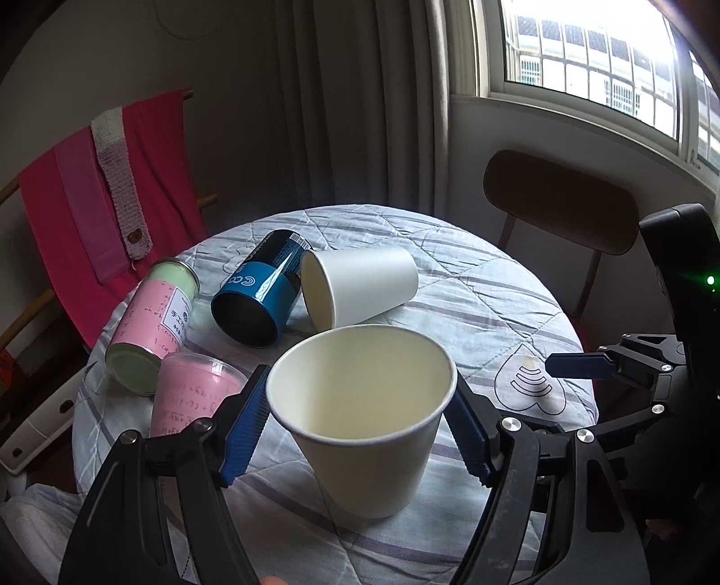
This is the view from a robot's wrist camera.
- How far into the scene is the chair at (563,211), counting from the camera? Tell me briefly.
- The chair at (563,211) sits 0.518 meters from the camera.
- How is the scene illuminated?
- Bright daylight enters through the window at the upper right, while the rest of the room is comparatively dim.
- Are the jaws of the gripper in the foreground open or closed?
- The jaws are open, with a cup positioned between them.
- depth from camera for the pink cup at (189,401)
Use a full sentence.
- Seen from the camera, the pink cup at (189,401) lies at a depth of 0.128 meters.
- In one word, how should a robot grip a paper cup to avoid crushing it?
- Gently.
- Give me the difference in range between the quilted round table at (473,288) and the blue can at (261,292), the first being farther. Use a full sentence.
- The extra depth of the quilted round table at (473,288) over the blue can at (261,292) is 0.064 meters.
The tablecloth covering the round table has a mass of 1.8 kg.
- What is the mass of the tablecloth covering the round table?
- The tablecloth has a mass of 1.8 kg.
